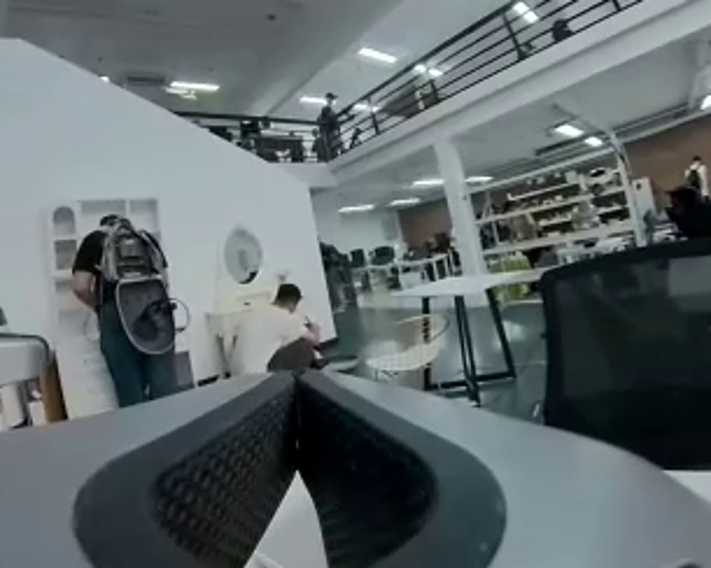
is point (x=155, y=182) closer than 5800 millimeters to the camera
yes

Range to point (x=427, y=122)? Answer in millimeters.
4537

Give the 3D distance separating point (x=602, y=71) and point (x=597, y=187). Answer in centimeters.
130.6

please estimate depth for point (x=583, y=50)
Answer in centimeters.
287.4

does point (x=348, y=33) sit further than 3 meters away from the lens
yes

